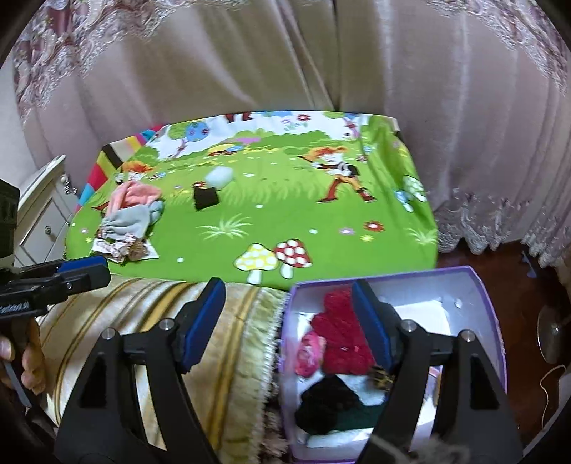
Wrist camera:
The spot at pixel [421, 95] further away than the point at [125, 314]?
yep
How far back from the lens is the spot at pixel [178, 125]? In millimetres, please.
723 millimeters
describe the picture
A robot or hand-held gripper's view of a bedroom, with small cloth items on a bright green printed bed and a bin of more fabric items in front of it, and patterned curtains behind.
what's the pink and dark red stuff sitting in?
It's inside the white bin with the purple rim.
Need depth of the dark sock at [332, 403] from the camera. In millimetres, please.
204 millimeters
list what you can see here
A bed with a green cartoon-print sheet, a patterned blanket, a plastic bin with fabric items in it, small crumpled cloth items on the bed, a white cabinet, curtains and black gripper parts.
